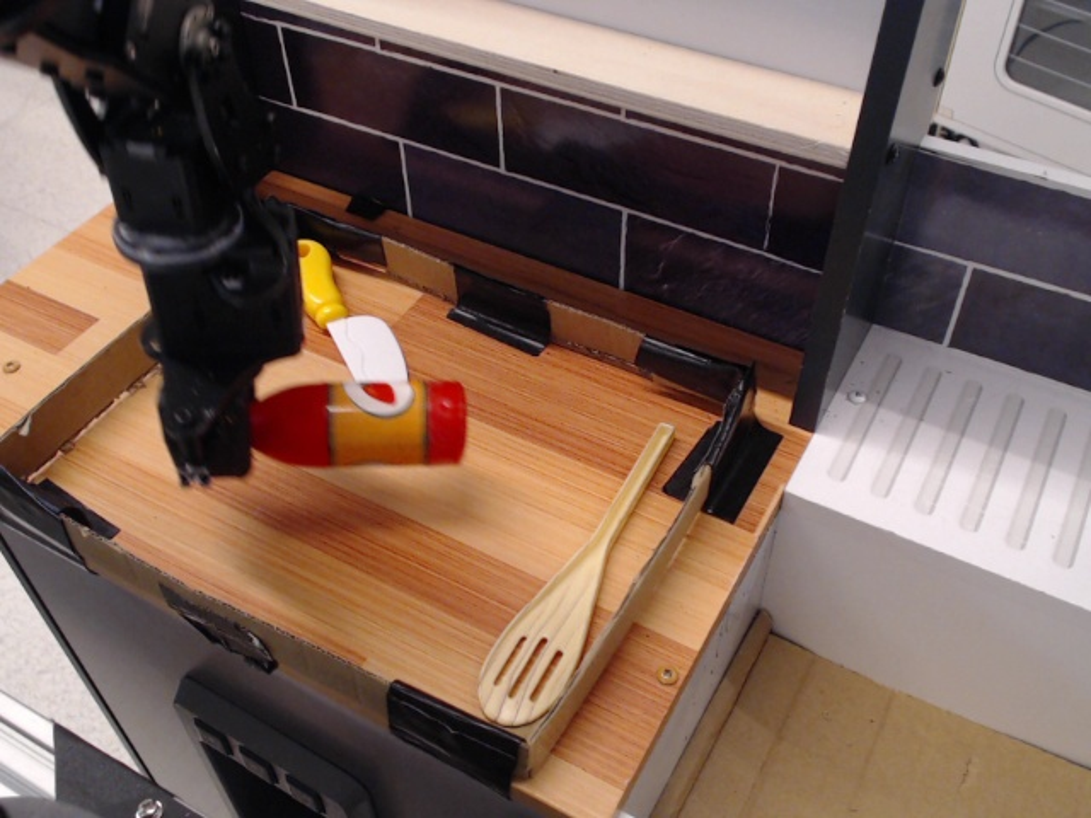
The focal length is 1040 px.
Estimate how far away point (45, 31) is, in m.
0.227
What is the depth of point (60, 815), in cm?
24.9
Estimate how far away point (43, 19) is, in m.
0.212
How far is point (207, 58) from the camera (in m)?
0.280
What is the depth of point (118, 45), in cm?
25.1
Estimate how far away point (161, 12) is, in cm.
25.6
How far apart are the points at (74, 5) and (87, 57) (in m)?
0.012
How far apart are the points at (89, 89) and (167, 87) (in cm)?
2.9
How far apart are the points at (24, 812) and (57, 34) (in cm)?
18.3
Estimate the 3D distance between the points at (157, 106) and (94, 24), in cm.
4.3
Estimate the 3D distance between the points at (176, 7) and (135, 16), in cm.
1.5
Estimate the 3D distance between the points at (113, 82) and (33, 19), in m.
0.052
